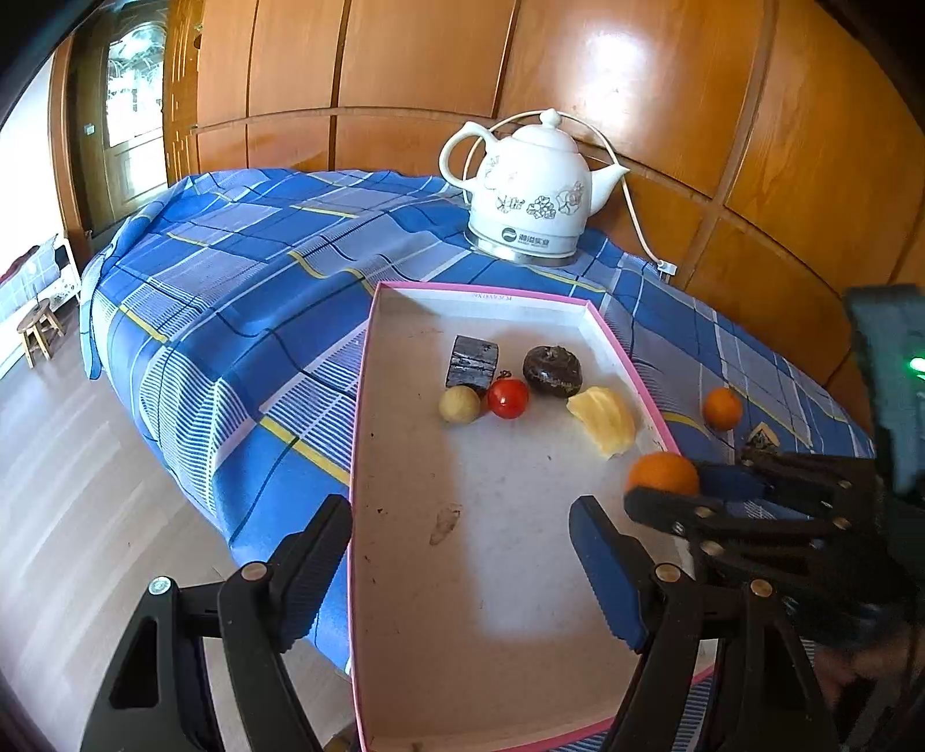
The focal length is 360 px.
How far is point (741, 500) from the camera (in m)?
0.135
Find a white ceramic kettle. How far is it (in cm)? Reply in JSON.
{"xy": [535, 191], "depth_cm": 33.8}
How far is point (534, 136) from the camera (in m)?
0.321
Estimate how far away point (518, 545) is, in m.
0.171
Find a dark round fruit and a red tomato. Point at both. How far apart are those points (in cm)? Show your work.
Dark round fruit: at (550, 369), depth ≈ 23.3 cm
Red tomato: at (509, 395), depth ≈ 21.3 cm
Difference in the image plane ≈ 3.6 cm
Depth difference = 23.3 - 21.3 = 2.0 cm
Distance = sqrt(difference in the image plane^2 + depth difference^2) = sqrt(3.6^2 + 2.0^2) = 4.1 cm
